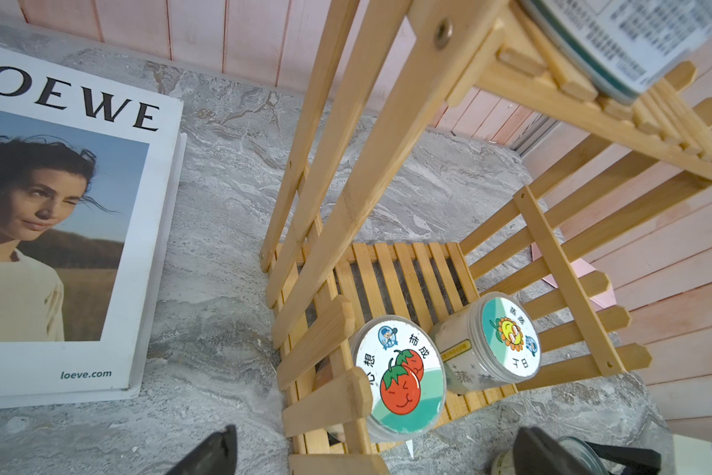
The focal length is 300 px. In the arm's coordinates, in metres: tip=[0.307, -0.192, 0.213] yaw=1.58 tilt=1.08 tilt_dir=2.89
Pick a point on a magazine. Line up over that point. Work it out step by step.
Magazine: at (72, 142)
Where the gripper would land: (270, 456)
Gap right in the image: about -0.203 m
Gap up in the image: about 0.208 m
Image right, in the arm's axes = (cos(yaw), sin(yaw)) = (cos(1.58), sin(1.58)) = (-0.009, 1.000)
Image up, in the arm's axes = (-sin(yaw), cos(yaw)) = (-1.000, -0.009)
Move = gap right * image right + gap up * image up = -0.203 * (-0.009, 1.000) + 0.208 * (-1.000, -0.009) = (-0.206, -0.205) m
New position = tip + move = (0.307, -0.192) + (-0.206, -0.205) = (0.101, -0.397) m
Length of the move = sqrt((-0.206)^2 + (-0.205)^2) = 0.291 m
Lined up to begin with (within 0.02 m)? 0.291 >= 0.02, so no
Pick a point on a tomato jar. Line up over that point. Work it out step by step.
Tomato jar: at (396, 352)
Where the gripper would land: (270, 456)
Gap right in the image: about 0.063 m
Gap up in the image: about 0.060 m
Image right, in the arm's axes = (cos(yaw), sin(yaw)) = (cos(1.58), sin(1.58)) = (-0.009, 1.000)
Image up, in the arm's axes = (-sin(yaw), cos(yaw)) = (-1.000, -0.009)
Move = gap right * image right + gap up * image up = 0.063 * (-0.009, 1.000) + 0.060 * (-1.000, -0.009) = (-0.061, 0.062) m
New position = tip + move = (0.307, -0.192) + (-0.061, 0.062) = (0.246, -0.130) m
Length of the move = sqrt((-0.061)^2 + 0.062^2) = 0.087 m
Lined up to begin with (within 0.02 m)? 0.087 >= 0.02, so no
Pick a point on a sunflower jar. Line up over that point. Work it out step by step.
Sunflower jar: at (487, 339)
Where the gripper would land: (270, 456)
Gap right in the image: about 0.158 m
Gap up in the image: about 0.085 m
Image right, in the arm's axes = (cos(yaw), sin(yaw)) = (cos(1.58), sin(1.58)) = (-0.009, 1.000)
Image up, in the arm's axes = (-sin(yaw), cos(yaw)) = (-1.000, -0.009)
Move = gap right * image right + gap up * image up = 0.158 * (-0.009, 1.000) + 0.085 * (-1.000, -0.009) = (-0.086, 0.157) m
New position = tip + move = (0.307, -0.192) + (-0.086, 0.157) = (0.221, -0.035) m
Length of the move = sqrt((-0.086)^2 + 0.157^2) = 0.179 m
Lined up to begin with (within 0.02 m)? 0.179 >= 0.02, so no
